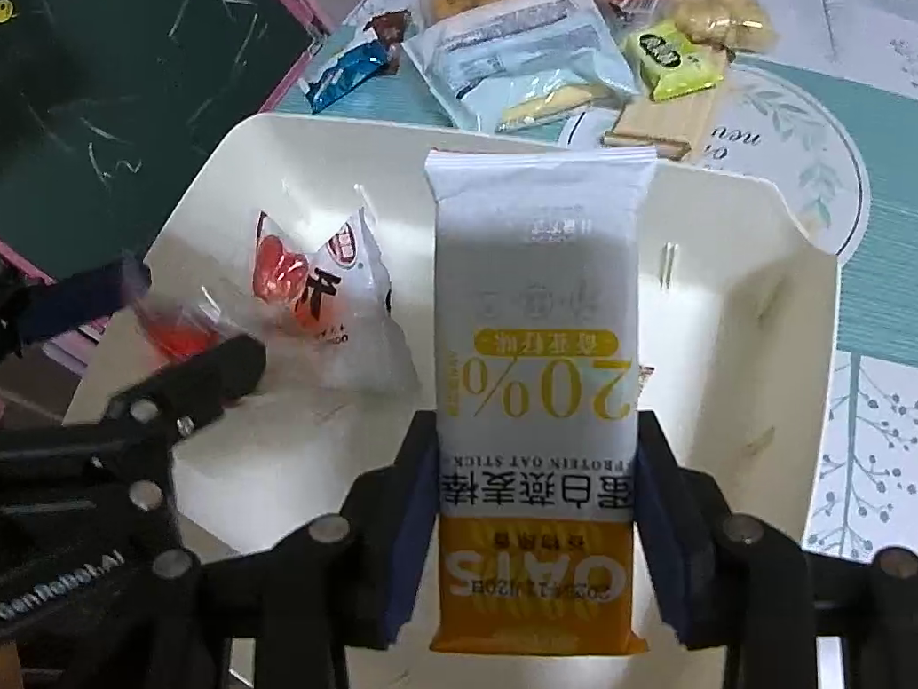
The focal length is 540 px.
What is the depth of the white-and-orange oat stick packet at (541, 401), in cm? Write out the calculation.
Real size: about 3.9 cm
Endpoints: (438, 401), (636, 401)
Size in the image = 636 - 438 = 198 px
Depth = focal length * real size / size in the image = 540 * 3.9 / 198 = 10.6 cm
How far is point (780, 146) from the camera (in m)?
0.323
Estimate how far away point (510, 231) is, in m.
0.109
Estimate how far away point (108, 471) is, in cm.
9.1
